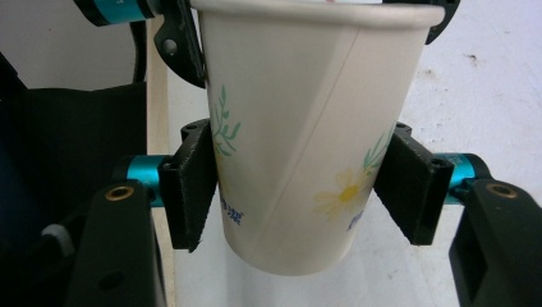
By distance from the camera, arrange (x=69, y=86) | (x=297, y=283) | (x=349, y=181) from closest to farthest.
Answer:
(x=349, y=181) → (x=297, y=283) → (x=69, y=86)

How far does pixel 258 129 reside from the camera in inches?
2.80

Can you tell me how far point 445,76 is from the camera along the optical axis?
0.23 metres

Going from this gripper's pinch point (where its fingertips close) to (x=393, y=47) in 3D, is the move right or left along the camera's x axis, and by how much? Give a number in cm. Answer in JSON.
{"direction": "right", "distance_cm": 1.8}

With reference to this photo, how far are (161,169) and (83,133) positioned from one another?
27.3cm

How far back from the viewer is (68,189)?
26.4cm

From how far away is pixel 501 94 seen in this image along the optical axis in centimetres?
22.9

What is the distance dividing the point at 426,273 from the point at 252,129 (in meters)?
0.15

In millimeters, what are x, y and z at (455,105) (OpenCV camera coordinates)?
(147, -38, 219)

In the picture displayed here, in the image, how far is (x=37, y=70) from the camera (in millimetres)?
902

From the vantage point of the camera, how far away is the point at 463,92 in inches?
8.87

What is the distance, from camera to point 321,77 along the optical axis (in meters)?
0.06

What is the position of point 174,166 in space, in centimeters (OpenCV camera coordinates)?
(-2.5, 0.4, 7.1)

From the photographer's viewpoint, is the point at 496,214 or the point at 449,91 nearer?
the point at 496,214

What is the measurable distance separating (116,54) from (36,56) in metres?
0.25

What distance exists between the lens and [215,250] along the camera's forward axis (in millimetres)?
158

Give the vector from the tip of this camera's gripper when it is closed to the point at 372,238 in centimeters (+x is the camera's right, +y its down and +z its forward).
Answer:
(5.3, 4.6, 5.7)

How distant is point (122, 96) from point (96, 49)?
2.743 ft

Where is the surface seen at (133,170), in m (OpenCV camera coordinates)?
(-0.036, 0.005, 0.073)

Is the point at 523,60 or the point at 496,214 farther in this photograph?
the point at 523,60

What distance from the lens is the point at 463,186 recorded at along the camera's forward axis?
0.236 feet

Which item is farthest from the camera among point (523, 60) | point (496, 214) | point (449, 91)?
point (523, 60)

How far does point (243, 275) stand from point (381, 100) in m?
0.12

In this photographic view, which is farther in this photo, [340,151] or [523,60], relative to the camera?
[523,60]

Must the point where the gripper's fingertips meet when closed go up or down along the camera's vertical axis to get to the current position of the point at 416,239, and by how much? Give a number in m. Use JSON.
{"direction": "down", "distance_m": 0.018}

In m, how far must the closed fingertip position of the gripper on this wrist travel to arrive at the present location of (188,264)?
0.09
